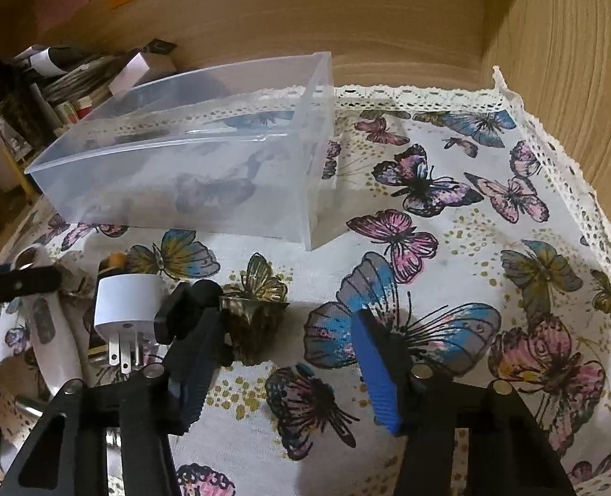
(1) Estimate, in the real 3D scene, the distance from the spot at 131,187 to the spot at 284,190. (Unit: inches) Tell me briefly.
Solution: Approximately 4.1 in.
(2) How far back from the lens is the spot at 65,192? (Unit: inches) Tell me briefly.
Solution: It's 6.8 in away.
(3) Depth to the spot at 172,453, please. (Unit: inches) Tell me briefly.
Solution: It's roughly 3.8 in from the lens.
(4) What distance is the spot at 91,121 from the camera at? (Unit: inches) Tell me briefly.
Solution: 9.0 in, roughly.
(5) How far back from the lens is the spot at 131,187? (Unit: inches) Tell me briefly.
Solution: 6.3 in.
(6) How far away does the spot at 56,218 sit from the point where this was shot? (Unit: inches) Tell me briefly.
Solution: Maybe 8.8 in.
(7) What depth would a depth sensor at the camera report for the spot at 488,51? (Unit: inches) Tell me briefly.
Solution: 9.6 in from the camera.
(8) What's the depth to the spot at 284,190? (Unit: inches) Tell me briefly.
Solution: It's 5.5 in away.
